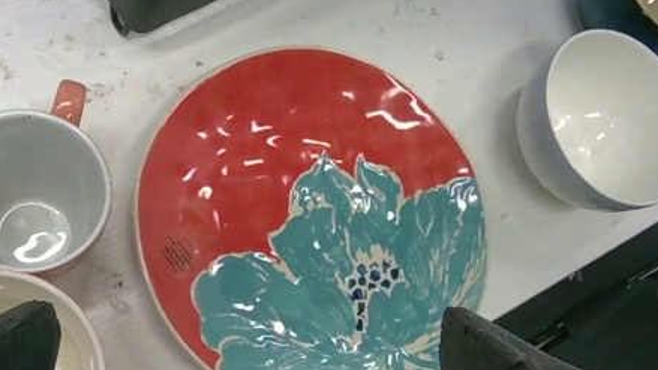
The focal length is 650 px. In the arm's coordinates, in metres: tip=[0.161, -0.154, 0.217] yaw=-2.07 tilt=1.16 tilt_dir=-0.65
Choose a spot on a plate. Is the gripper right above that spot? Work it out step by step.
Plate: at (311, 211)
Where the gripper would land: (134, 366)
Error right in the image ≈ 0.097 m
Error up in the image ≈ 0.092 m
Image right, in the arm's axes = (cos(yaw), sin(yaw)) = (cos(-2.07), sin(-2.07)) = (-0.479, -0.878)
Image up, in the arm's axes = (-sin(yaw), cos(yaw)) = (0.878, -0.479)
Move = error right · image right + error up · image up = 0.097 · (-0.479, -0.878) + 0.092 · (0.878, -0.479) = (0.034, -0.129) m
Target = tip + move = (0.161, -0.154) + (0.034, -0.129) = (0.195, -0.283) m
Length of the move = √(0.034² + (-0.129)²) = 0.133 m
Lined up (within 0.02 m)? 0.133 ≥ 0.02, so no
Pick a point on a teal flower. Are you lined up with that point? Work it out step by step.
Teal flower: at (318, 313)
Where the gripper would land: (134, 366)
Error right in the image ≈ 0.101 m
Error up in the image ≈ 0.031 m
Image right, in the arm's axes = (cos(yaw), sin(yaw)) = (cos(-2.07), sin(-2.07)) = (-0.479, -0.878)
Image up, in the arm's axes = (-sin(yaw), cos(yaw)) = (0.878, -0.479)
Move = error right · image right + error up · image up = 0.101 · (-0.479, -0.878) + 0.031 · (0.878, -0.479) = (-0.021, -0.104) m
Target = tip + move = (0.161, -0.154) + (-0.021, -0.104) = (0.140, -0.258) m
Length of the move = √((-0.021)² + (-0.104)²) = 0.106 m
Lined up (within 0.02 m)? 0.106 ≥ 0.02, so no
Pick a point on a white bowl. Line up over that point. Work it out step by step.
White bowl: at (601, 119)
Where the gripper would land: (134, 366)
Error right in the image ≈ 0.306 m
Error up in the image ≈ 0.172 m
Image right, in the arm's axes = (cos(yaw), sin(yaw)) = (cos(-2.07), sin(-2.07)) = (-0.479, -0.878)
Image up, in the arm's axes = (-sin(yaw), cos(yaw)) = (0.878, -0.479)
Move = error right · image right + error up · image up = 0.306 · (-0.479, -0.878) + 0.172 · (0.878, -0.479) = (0.004, -0.351) m
Target = tip + move = (0.161, -0.154) + (0.004, -0.351) = (0.165, -0.505) m
Length of the move = √(0.004² + (-0.351)²) = 0.351 m
Lined up to begin with (within 0.02 m)? 0.351 ≥ 0.02, so no
